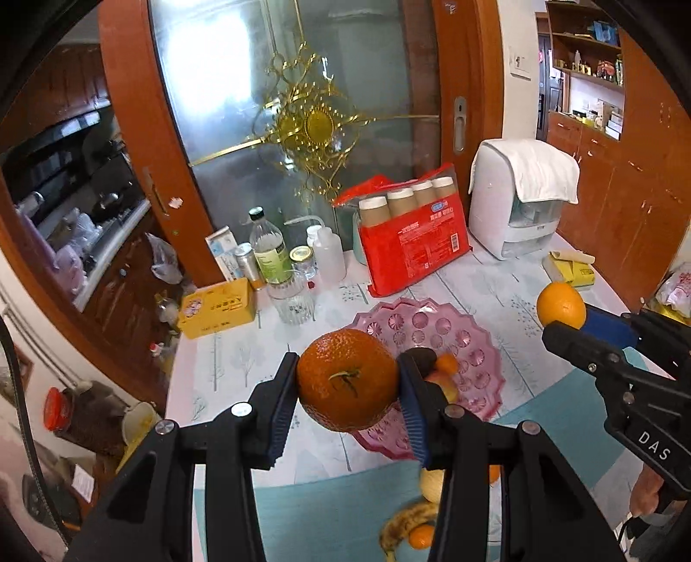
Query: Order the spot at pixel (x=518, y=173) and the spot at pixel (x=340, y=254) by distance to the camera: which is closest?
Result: The spot at pixel (x=518, y=173).
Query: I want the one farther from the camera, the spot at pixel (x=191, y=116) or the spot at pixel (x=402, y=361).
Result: The spot at pixel (x=191, y=116).
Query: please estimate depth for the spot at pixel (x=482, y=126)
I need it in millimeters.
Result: ~511 mm.
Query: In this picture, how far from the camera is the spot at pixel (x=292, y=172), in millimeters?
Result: ~569 mm.
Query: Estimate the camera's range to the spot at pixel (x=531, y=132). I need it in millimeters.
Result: ~531 mm.
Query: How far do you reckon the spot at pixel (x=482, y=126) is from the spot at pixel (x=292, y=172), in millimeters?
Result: ~498 mm.
